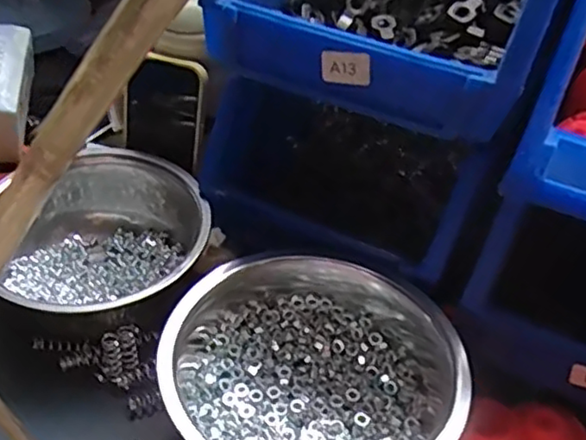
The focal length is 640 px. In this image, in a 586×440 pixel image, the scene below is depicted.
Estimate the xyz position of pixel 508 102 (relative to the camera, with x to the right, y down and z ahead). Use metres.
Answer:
(0.115, -0.063, 0.369)

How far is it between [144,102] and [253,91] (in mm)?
400

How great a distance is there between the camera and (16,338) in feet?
1.499

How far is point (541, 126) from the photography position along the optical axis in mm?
360

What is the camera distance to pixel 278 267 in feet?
1.567

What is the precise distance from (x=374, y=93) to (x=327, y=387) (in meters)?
0.208

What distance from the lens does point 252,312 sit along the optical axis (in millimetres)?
476

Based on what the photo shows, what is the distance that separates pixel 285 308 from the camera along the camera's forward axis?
0.483m

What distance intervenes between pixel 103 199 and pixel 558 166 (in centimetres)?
35.8

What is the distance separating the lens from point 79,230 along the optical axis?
54.8cm

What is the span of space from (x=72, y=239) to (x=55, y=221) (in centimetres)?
3.3

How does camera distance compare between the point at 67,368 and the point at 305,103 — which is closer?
the point at 67,368

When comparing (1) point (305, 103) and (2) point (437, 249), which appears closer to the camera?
(2) point (437, 249)

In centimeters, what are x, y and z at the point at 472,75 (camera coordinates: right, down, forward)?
(9.5, -7.7, 36.6)

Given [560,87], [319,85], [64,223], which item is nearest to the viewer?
[560,87]

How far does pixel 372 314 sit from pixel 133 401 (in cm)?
18.6

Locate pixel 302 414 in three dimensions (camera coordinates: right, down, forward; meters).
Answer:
(0.006, 0.135, 0.438)

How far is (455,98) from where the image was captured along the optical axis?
1.222 feet

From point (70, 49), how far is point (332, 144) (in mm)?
386

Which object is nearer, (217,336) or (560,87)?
(560,87)

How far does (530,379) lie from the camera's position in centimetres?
45.7

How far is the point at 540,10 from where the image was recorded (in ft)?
1.149

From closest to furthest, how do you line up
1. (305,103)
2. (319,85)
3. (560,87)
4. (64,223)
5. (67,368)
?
(560,87) < (319,85) < (67,368) < (64,223) < (305,103)
